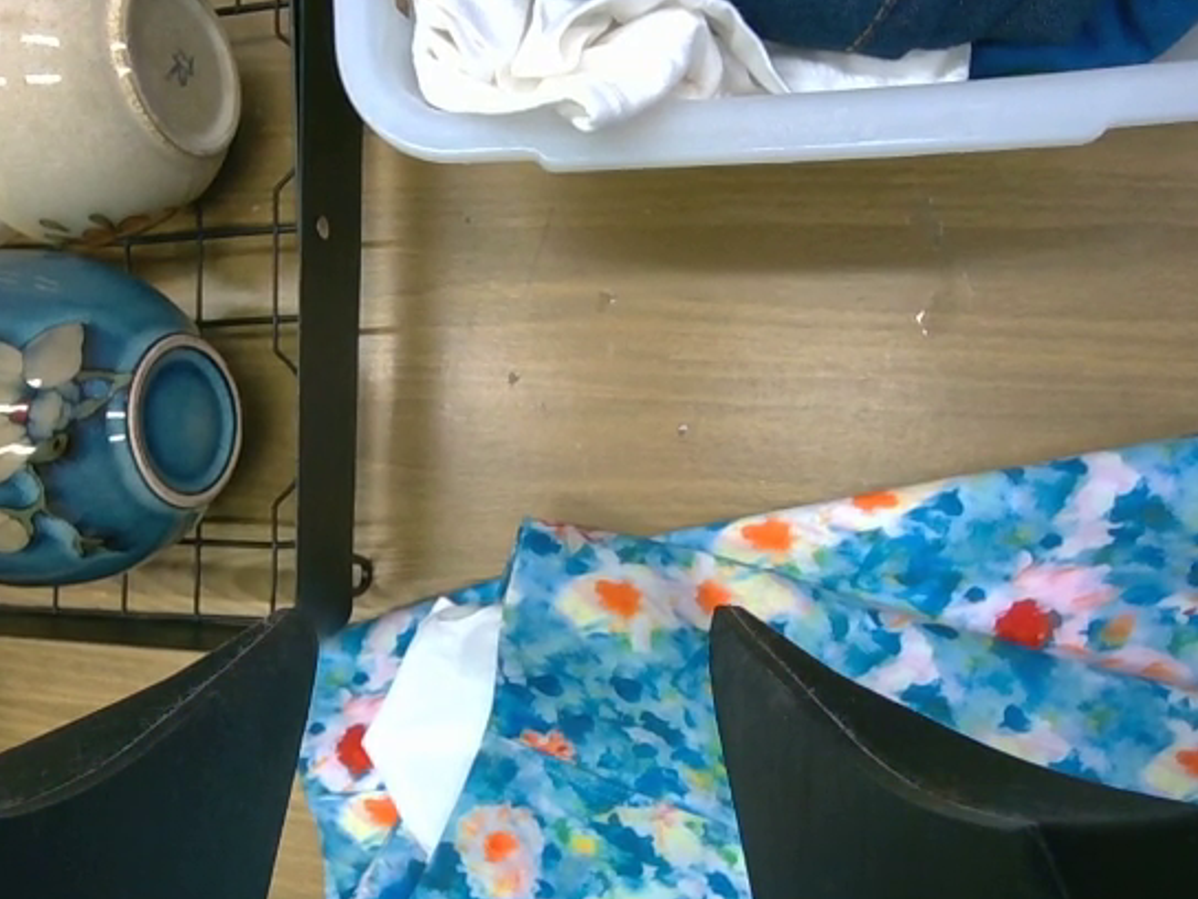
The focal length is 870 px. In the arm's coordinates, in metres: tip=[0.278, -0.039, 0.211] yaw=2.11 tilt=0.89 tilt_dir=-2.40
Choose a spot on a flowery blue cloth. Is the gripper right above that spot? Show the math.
Flowery blue cloth: at (1049, 609)
Where the gripper would land: (642, 561)
Error right in the image ≈ 0.142 m
Error up in the image ≈ -0.017 m
Image right, in the arm's axes = (cos(yaw), sin(yaw)) = (cos(2.11), sin(2.11)) = (-0.513, 0.858)
Image up, in the arm's axes = (-sin(yaw), cos(yaw)) = (-0.858, -0.513)
Move = error right * image right + error up * image up = 0.142 * (-0.513, 0.858) + (-0.017) * (-0.858, -0.513) = (-0.058, 0.131) m
New position = tip + move = (0.278, -0.039) + (-0.058, 0.131) = (0.220, 0.092) m
Length of the move = sqrt((-0.058)^2 + 0.131^2) = 0.143 m
Lined up (within 0.02 m)? 0.143 >= 0.02, so no
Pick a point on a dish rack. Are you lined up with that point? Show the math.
Dish rack: at (269, 551)
Where the gripper would land: (642, 561)
Error right in the image ≈ -0.165 m
Error up in the image ≈ 0.002 m
Image right, in the arm's axes = (cos(yaw), sin(yaw)) = (cos(2.11), sin(2.11)) = (-0.513, 0.858)
Image up, in the arm's axes = (-sin(yaw), cos(yaw)) = (-0.858, -0.513)
Move = error right * image right + error up * image up = -0.165 * (-0.513, 0.858) + 0.002 * (-0.858, -0.513) = (0.083, -0.143) m
New position = tip + move = (0.278, -0.039) + (0.083, -0.143) = (0.361, -0.182) m
Length of the move = sqrt(0.083^2 + (-0.143)^2) = 0.165 m
Lined up (within 0.02 m)? 0.165 >= 0.02, so no
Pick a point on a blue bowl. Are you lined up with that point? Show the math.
Blue bowl: at (60, 410)
Where the gripper would land: (642, 561)
Error right in the image ≈ -0.167 m
Error up in the image ≈ 0.052 m
Image right, in the arm's axes = (cos(yaw), sin(yaw)) = (cos(2.11), sin(2.11)) = (-0.513, 0.858)
Image up, in the arm's axes = (-sin(yaw), cos(yaw)) = (-0.858, -0.513)
Move = error right * image right + error up * image up = -0.167 * (-0.513, 0.858) + 0.052 * (-0.858, -0.513) = (0.041, -0.170) m
New position = tip + move = (0.278, -0.039) + (0.041, -0.170) = (0.319, -0.209) m
Length of the move = sqrt(0.041^2 + (-0.170)^2) = 0.175 m
Lined up (within 0.02 m)? 0.175 >= 0.02, so no
